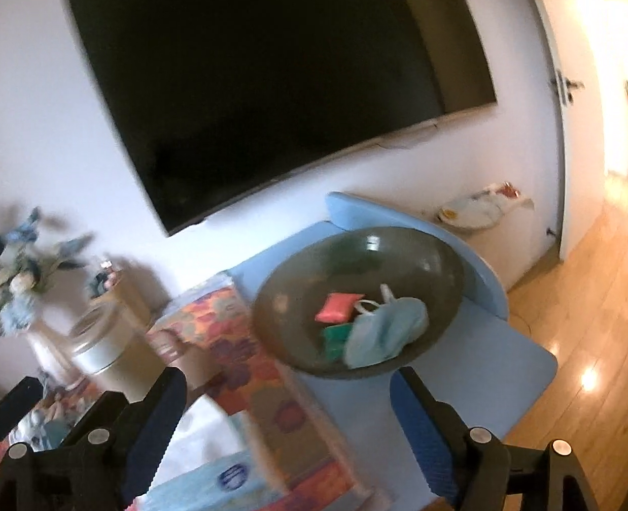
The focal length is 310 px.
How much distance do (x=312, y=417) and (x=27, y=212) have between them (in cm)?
62.9

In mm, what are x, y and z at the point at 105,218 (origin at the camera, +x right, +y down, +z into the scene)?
(-400, -81, 508)

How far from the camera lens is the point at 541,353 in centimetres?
28.2

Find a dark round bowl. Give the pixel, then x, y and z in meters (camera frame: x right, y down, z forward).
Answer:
(425, 253), at (0.155, -0.005, 0.417)

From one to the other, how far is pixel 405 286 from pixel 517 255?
110.6 centimetres

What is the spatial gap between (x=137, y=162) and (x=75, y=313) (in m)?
0.372

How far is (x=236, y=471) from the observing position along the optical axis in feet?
0.688

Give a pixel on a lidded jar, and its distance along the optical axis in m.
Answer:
(105, 345), 0.204 m

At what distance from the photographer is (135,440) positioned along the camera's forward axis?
0.062m

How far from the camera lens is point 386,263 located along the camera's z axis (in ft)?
1.533

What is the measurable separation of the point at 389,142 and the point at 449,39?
35.0 cm

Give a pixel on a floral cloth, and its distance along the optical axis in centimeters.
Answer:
(242, 334), 45.3 centimeters

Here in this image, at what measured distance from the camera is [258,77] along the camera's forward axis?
1.543ft

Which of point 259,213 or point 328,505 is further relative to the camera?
point 259,213

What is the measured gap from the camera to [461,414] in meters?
0.256

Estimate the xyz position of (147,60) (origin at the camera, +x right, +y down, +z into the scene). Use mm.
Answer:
(-253, -321, 376)

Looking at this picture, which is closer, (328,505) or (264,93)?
(328,505)

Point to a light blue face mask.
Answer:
[384, 327]

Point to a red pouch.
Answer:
[337,307]

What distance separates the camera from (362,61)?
542 millimetres

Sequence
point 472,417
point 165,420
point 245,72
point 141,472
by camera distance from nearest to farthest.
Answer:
1. point 141,472
2. point 165,420
3. point 472,417
4. point 245,72

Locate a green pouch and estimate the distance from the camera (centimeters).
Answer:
(336,336), 37.5 centimeters

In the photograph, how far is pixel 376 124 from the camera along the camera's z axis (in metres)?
0.607
